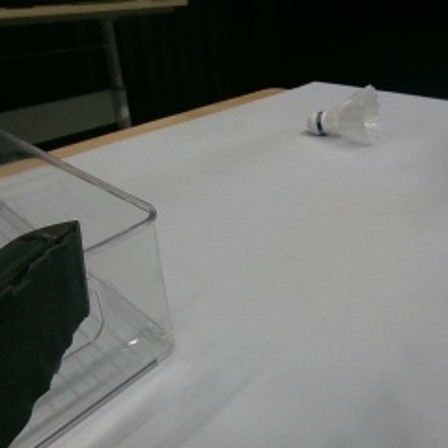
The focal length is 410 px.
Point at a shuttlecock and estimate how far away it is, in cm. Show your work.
Position in the image: (346, 116)
Opposite edges: (308, 115), (378, 115)
Size in the image = 378 - 308 = 70 px
Actual size ≈ 8.0 cm
Depth = focal length * actual size / size in the image = 410 * 8.0 / 70 = 46.9 cm
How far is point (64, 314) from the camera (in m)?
0.08
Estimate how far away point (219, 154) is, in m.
0.44
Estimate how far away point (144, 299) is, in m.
0.18
